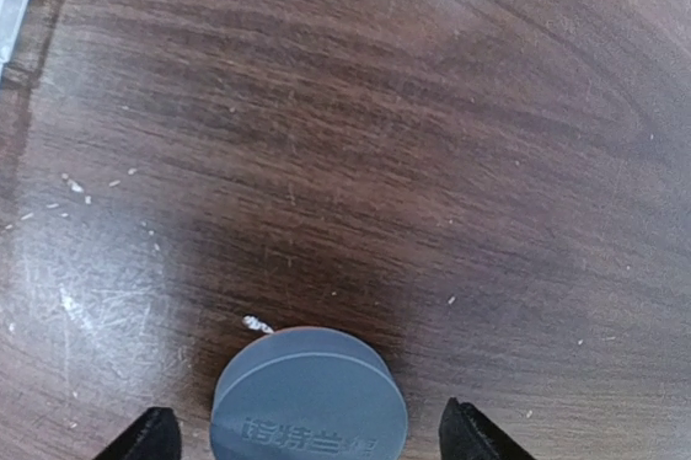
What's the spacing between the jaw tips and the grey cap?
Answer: 0.2 cm
